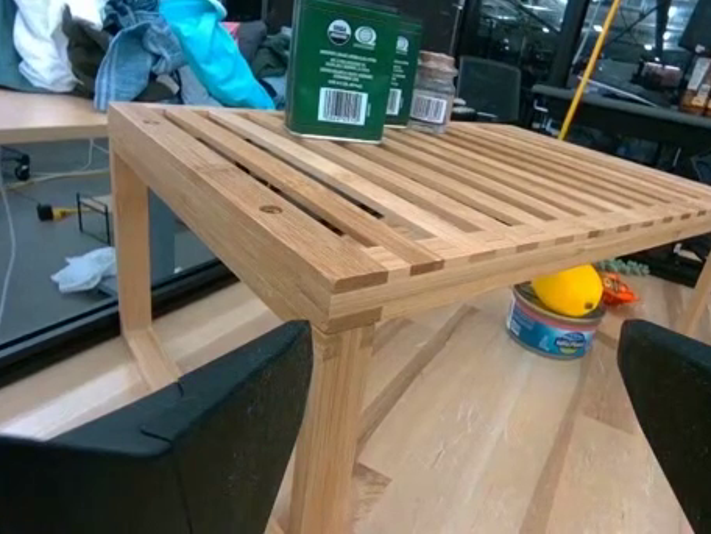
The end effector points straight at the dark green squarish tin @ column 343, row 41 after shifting 5.0 centimetres to the left and 7.4 centimetres up.
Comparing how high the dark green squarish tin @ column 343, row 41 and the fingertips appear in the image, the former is higher.
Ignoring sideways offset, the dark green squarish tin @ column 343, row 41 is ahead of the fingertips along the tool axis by 21.5 centimetres.
